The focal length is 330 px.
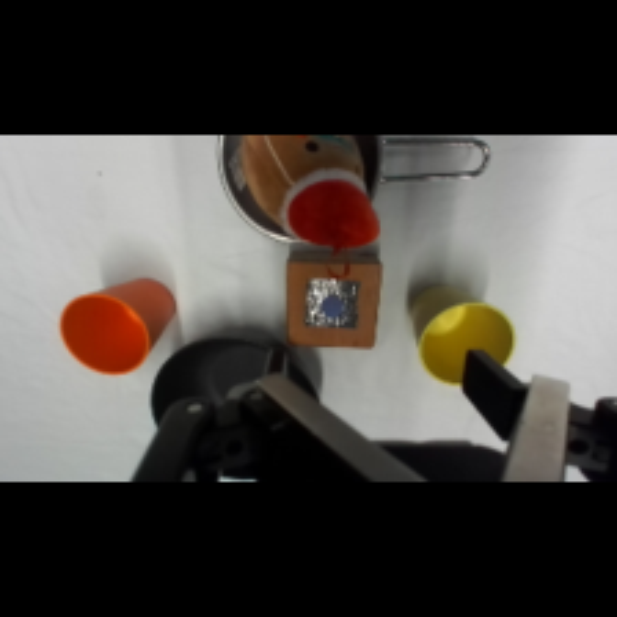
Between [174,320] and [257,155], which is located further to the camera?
[174,320]

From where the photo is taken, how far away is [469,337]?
33.4 cm

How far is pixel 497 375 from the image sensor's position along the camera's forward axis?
4.75 inches

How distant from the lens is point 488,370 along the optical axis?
0.126 m

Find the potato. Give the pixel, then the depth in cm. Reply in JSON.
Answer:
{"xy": [279, 166], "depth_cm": 22.9}

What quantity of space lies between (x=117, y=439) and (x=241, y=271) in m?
0.292

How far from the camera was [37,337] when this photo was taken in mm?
388

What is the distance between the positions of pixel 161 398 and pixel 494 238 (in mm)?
371

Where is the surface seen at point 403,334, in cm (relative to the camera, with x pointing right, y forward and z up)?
(10.3, 36.7, -2.4)

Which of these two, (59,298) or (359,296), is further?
(59,298)

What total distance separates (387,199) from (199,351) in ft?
0.790

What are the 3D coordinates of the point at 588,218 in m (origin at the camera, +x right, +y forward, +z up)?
(0.264, 0.316, 0.089)

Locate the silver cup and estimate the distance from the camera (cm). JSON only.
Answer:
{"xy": [238, 194], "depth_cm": 28.5}

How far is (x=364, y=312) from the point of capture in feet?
1.052

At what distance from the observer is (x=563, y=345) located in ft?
1.195

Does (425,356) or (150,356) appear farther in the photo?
(150,356)

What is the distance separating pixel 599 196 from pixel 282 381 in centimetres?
36.6

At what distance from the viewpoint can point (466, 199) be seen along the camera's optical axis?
0.315 metres

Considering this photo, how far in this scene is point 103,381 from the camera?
0.406m
